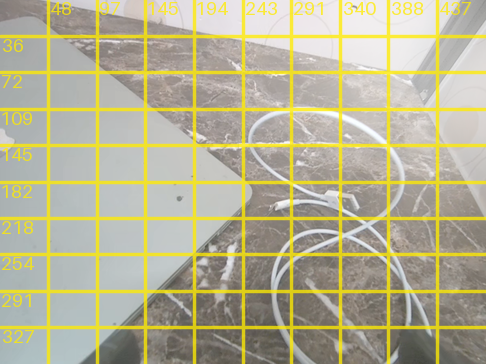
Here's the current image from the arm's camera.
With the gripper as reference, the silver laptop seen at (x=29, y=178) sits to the left.
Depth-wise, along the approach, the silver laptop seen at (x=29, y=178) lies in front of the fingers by ten centimetres.
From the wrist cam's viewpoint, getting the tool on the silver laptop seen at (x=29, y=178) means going up.
